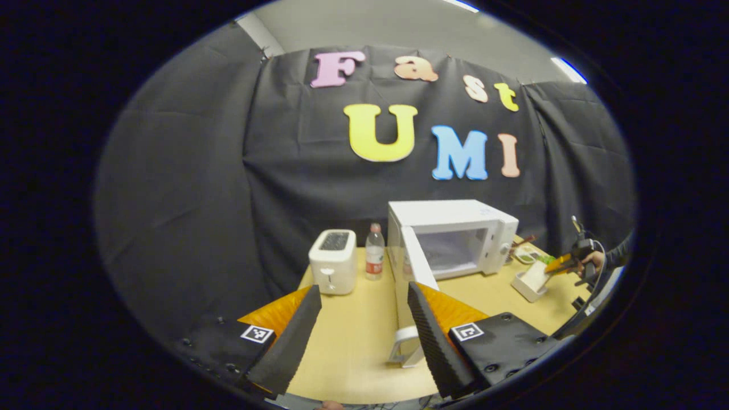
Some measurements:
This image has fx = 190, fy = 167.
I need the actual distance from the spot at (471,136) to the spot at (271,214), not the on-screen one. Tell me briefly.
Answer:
Roughly 45.5 inches in a straight line.
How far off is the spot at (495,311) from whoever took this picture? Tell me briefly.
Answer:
I'd estimate 14.7 inches.
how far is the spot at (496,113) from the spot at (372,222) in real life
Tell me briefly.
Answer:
Just about 44.9 inches.
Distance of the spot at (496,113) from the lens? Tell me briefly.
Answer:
Looks like 31.0 inches.
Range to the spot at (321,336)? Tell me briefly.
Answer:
The camera is 14.4 inches from the spot at (321,336).
